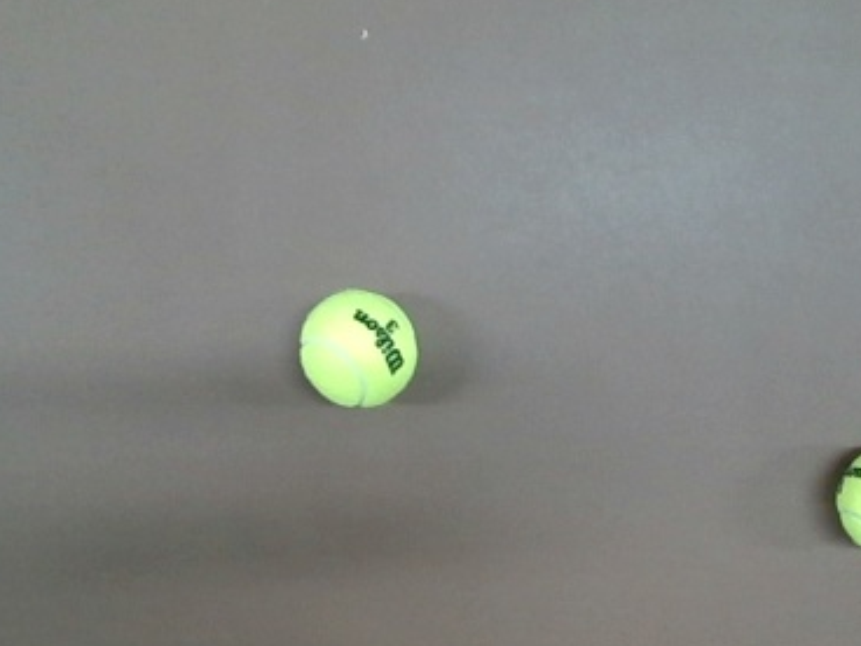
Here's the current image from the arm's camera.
the yellow-green tennis ball @ (356, 352) width: 66 mm.
the yellow-green tennis ball @ (356, 352) range from camera: 504 mm.
